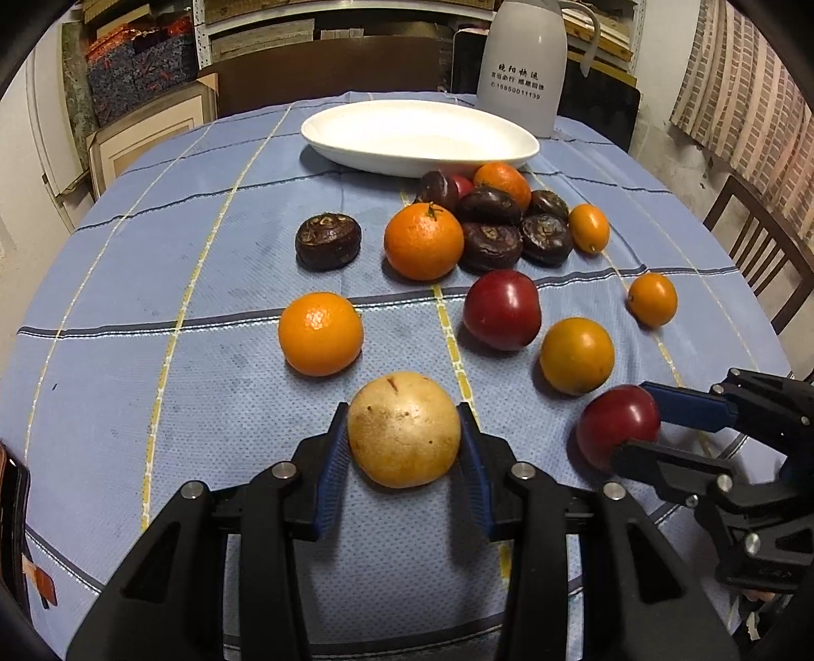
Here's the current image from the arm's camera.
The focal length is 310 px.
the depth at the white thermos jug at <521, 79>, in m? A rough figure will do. 0.32 m
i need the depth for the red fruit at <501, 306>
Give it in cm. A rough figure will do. 13 cm
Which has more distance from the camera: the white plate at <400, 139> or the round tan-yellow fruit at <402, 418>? the white plate
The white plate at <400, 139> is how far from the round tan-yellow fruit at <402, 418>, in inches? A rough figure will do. 13 in
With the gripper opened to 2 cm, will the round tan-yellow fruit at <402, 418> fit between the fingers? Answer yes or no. no
